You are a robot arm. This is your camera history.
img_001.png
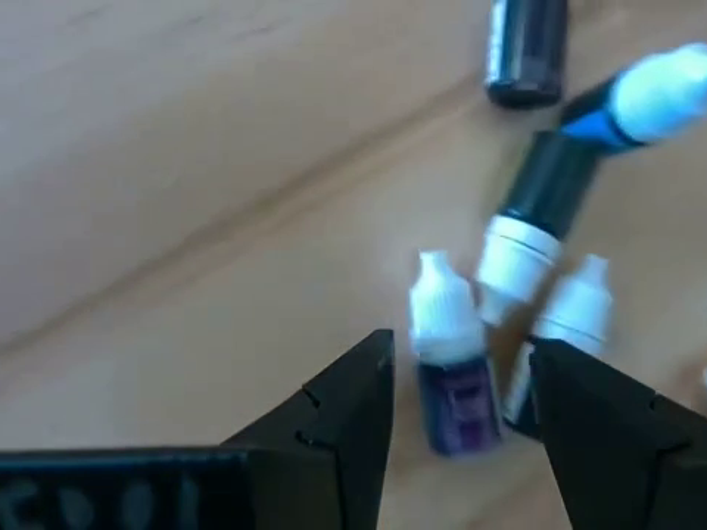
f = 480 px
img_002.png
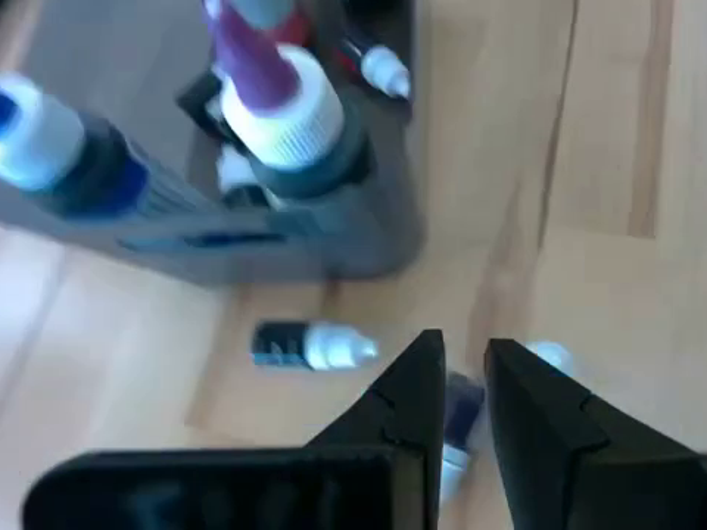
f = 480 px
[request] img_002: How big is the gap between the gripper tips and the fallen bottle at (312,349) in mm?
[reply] Roughly 84 millimetres.
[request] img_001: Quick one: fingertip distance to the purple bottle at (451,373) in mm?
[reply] I estimate 7 millimetres.
